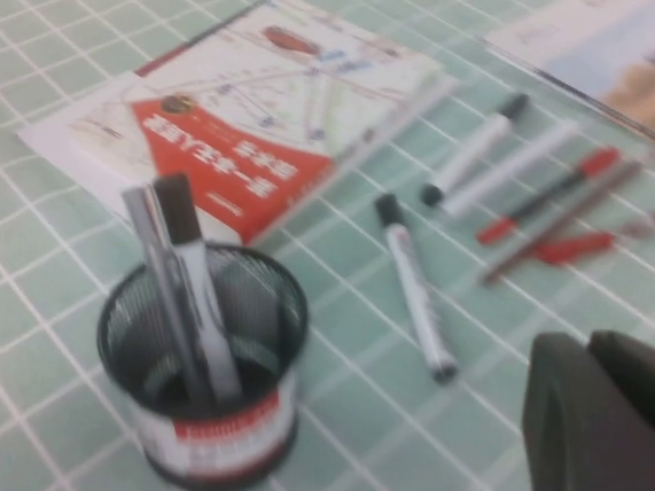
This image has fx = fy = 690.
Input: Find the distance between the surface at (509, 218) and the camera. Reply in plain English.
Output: 48.6 cm from the camera.
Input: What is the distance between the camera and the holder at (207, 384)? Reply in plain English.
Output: Close to 33.5 cm.
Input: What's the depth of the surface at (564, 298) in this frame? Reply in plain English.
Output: About 44.4 cm from the camera.
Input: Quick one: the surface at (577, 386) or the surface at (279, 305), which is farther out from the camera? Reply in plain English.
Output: The surface at (279, 305) is more distant.
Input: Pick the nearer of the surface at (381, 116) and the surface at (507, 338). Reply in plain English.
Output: Going with the surface at (507, 338).
